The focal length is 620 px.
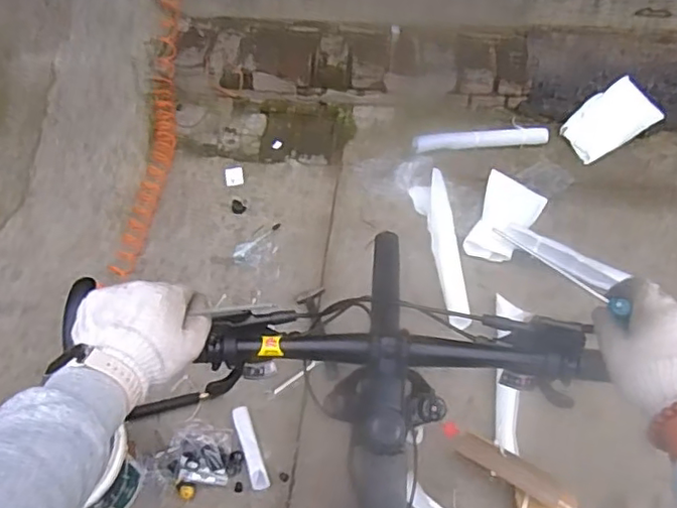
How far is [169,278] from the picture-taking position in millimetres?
1871

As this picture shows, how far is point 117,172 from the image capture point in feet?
6.60

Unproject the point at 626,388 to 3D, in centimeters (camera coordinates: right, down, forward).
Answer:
(25.6, 12.0, 55.3)

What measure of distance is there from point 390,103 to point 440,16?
365 mm

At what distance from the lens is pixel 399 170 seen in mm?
1968

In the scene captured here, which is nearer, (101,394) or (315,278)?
(101,394)

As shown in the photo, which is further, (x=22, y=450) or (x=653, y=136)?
(x=653, y=136)

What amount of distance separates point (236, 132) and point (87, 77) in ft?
1.79

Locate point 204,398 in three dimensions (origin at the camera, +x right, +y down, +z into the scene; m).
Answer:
(-0.353, 0.379, 1.623)

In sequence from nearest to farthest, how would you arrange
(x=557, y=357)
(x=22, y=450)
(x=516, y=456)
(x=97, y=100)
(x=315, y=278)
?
1. (x=22, y=450)
2. (x=557, y=357)
3. (x=516, y=456)
4. (x=315, y=278)
5. (x=97, y=100)

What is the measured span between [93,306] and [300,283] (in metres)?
1.27

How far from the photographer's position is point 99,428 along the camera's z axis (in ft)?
1.55

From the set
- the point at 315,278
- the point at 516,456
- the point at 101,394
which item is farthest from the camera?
the point at 315,278

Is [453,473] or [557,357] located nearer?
[557,357]

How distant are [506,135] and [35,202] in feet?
5.13

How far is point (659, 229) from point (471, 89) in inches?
30.06

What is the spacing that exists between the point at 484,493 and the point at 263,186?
3.705ft

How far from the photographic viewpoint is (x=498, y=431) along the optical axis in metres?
1.56

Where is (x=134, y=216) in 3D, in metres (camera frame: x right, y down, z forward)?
(-0.645, -0.120, 1.956)

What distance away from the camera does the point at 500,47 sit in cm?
216.3

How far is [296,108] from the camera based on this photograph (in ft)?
7.19

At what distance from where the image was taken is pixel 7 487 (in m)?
0.37

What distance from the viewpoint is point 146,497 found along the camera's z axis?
1479 mm
